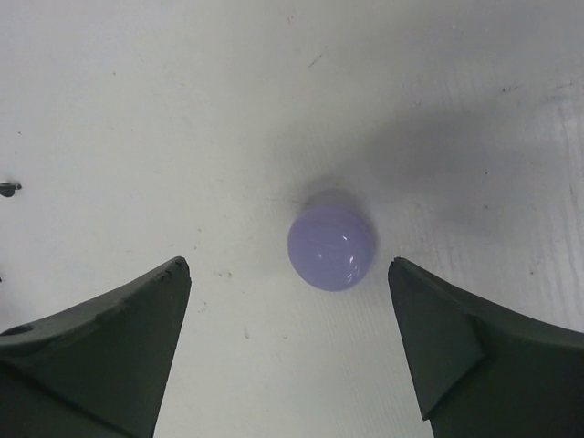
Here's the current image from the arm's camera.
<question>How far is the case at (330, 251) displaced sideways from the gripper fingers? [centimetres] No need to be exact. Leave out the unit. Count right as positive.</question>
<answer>+2</answer>
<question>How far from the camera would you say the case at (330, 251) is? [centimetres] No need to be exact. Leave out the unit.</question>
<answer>19</answer>
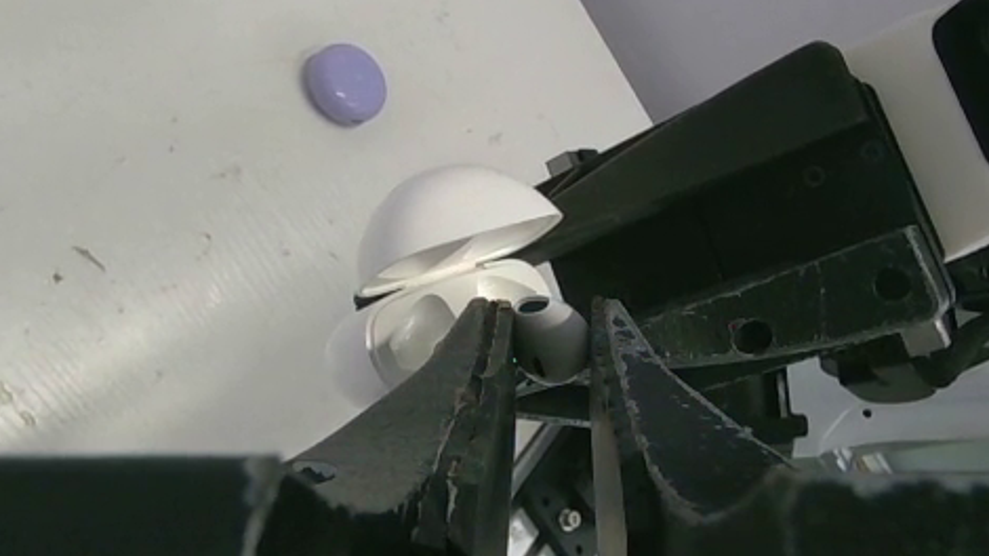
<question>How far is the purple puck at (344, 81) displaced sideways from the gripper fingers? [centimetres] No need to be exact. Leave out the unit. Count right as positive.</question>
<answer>-13</answer>
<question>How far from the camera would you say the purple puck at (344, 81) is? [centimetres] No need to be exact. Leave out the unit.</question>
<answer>48</answer>
